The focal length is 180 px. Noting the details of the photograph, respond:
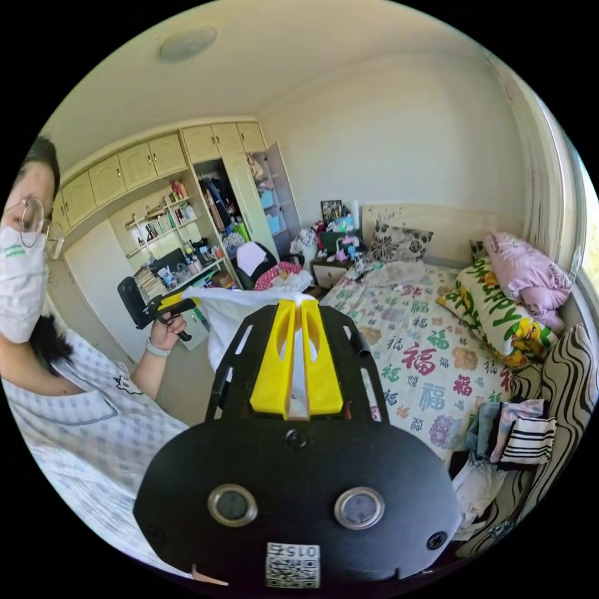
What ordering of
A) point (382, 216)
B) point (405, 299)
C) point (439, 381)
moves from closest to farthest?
point (439, 381) < point (405, 299) < point (382, 216)

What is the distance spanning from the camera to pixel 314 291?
228.9cm

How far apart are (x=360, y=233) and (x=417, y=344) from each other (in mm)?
1562

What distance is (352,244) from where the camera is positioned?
1.92 m

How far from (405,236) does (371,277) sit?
560 mm

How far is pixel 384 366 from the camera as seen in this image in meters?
0.84

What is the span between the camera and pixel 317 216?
2.39m

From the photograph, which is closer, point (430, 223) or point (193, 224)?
point (430, 223)

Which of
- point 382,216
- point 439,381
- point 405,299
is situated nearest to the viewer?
point 439,381

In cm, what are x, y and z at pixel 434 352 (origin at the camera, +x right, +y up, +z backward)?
(74.0, -26.1, -80.0)

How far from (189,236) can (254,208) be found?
1057 mm

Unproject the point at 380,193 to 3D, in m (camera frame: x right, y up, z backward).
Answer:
(0.902, 1.280, -1.669)

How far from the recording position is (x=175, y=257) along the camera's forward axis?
6.657ft

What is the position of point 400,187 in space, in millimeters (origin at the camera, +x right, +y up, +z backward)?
(1072, 1275, -1492)

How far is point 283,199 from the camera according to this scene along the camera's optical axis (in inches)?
101.22

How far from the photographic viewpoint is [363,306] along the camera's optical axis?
4.280 feet

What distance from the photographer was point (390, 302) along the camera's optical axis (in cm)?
125.8

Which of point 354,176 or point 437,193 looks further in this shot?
point 354,176

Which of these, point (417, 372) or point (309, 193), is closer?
point (417, 372)

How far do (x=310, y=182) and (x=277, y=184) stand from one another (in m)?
0.67

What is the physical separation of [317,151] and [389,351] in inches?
96.16

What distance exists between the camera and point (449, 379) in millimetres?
650

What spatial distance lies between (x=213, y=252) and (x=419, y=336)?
8.165 feet
